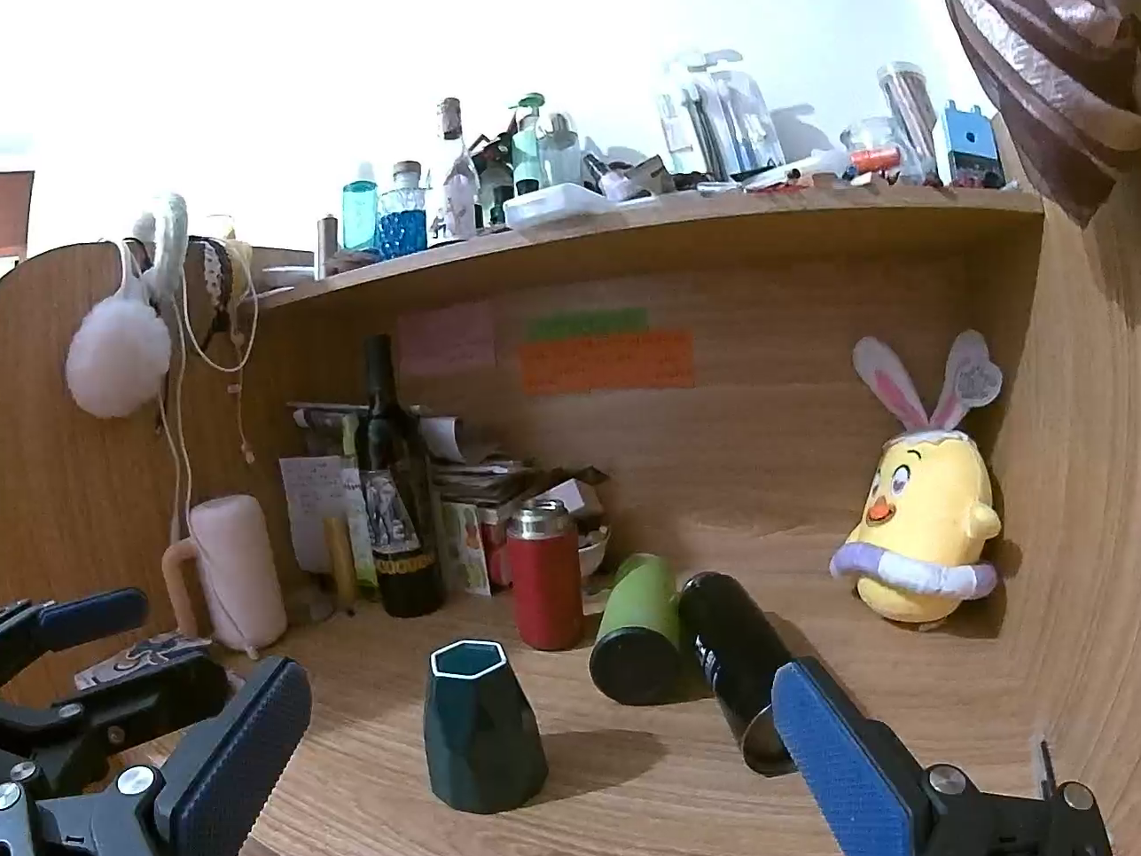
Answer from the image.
### Suppose we store range-from-camera for the black bottle at (390, 443) and the dark hexagonal cup. Which gets the maximum of the two ranges, the black bottle at (390, 443) or the dark hexagonal cup?
A) the black bottle B) the dark hexagonal cup
A

### Scanning this photo from bottom to top, which do you reach first, the dark hexagonal cup or the red flask?
A) the red flask B) the dark hexagonal cup
B

### If the two objects were slid sideways until they lined up along the camera's line of sight, which would be blocked from view, the red flask or the dark hexagonal cup?
A) the dark hexagonal cup B) the red flask
B

